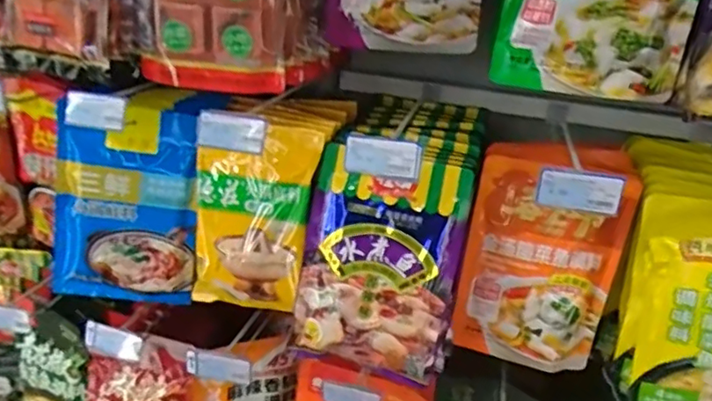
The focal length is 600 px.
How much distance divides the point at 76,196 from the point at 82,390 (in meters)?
0.40

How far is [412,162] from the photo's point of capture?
637 millimetres

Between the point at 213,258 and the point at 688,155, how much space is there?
0.68 meters

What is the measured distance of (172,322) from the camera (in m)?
1.02

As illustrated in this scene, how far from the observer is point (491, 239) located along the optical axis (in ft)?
2.53

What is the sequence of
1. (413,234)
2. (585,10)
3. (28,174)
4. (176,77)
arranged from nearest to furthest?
(585,10), (413,234), (176,77), (28,174)

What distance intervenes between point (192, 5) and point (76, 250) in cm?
39.3

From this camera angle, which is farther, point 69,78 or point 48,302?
point 48,302

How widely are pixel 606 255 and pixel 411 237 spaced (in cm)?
25.0

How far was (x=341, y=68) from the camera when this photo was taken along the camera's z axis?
40.51 inches

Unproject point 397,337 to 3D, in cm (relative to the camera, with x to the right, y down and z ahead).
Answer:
(4.9, 16.1, 70.9)

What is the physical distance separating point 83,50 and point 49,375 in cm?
63.4

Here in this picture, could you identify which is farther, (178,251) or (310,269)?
(178,251)

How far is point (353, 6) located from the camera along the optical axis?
0.77 metres

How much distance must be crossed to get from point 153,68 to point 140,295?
13.23 inches

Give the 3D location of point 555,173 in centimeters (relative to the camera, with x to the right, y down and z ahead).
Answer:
(19.9, -2.7, 60.2)

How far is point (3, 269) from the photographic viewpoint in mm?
1231

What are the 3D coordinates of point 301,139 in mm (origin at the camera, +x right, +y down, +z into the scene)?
(-72, -81, 798)

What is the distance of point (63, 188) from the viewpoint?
855 mm

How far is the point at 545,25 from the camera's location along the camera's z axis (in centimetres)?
60.9

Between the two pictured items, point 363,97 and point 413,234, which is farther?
point 363,97

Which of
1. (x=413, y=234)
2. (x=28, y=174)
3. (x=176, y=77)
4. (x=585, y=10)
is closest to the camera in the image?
(x=585, y=10)

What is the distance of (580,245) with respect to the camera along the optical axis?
2.458ft
